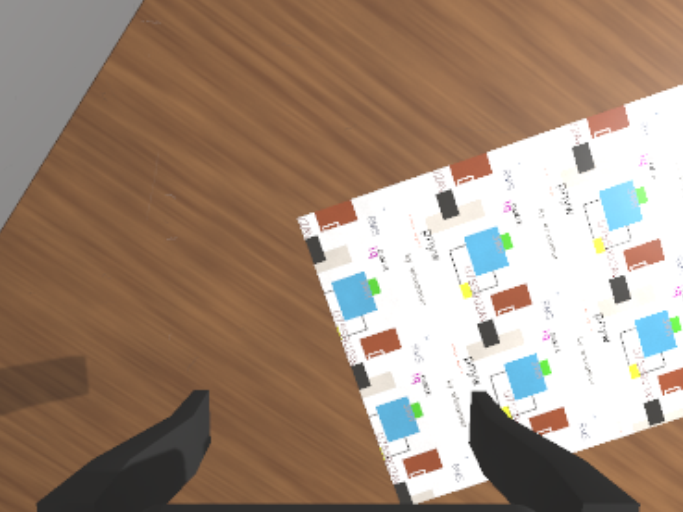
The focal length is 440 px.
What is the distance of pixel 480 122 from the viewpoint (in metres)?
0.267

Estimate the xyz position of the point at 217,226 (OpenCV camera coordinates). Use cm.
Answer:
(-7.8, -2.0, 27.7)

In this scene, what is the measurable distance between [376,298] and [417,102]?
0.410 ft

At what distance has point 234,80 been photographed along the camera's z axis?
0.858 feet

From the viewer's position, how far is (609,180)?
273 mm

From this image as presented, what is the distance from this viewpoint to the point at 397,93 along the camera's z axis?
0.864 ft

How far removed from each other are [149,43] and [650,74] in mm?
304

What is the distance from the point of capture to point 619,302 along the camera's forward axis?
28.7 centimetres

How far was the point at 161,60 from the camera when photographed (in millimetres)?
259

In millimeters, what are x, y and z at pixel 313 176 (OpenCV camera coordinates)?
(-17, -50, 272)

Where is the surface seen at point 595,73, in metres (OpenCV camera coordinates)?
(0.154, -0.112, 0.262)

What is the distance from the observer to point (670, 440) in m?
0.305

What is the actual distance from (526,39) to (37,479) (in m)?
0.423

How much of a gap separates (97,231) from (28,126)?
370mm

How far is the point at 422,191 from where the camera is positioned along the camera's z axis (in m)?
0.274

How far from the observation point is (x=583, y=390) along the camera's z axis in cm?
29.8
